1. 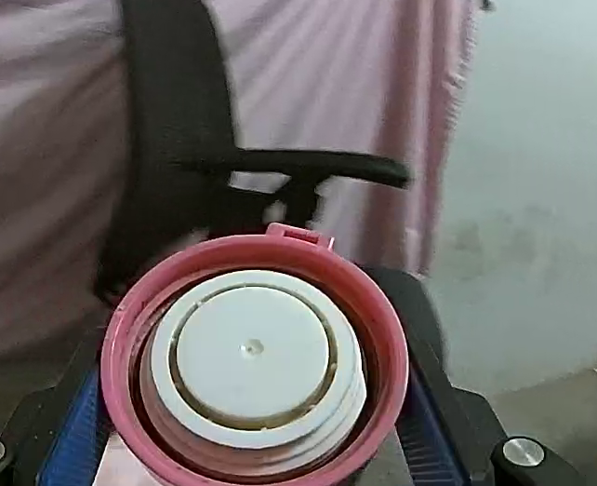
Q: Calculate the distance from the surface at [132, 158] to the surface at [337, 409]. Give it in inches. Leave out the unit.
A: 22.6
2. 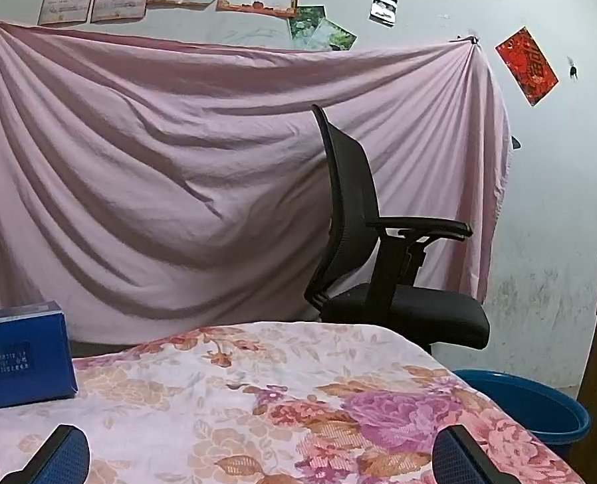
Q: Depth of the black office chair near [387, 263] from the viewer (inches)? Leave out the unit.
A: 33.7
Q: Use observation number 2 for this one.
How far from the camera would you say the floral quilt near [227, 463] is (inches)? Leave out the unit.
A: 10.1
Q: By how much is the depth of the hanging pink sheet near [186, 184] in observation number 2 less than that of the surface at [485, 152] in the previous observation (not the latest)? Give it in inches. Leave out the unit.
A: 10.8
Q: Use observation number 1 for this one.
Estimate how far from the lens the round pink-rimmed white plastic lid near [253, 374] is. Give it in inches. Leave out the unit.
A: 3.9
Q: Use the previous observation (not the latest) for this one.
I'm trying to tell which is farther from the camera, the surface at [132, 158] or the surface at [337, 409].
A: surface at [132, 158]
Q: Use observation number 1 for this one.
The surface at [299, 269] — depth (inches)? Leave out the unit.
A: 4.5
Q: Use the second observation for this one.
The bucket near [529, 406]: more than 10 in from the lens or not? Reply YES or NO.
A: YES
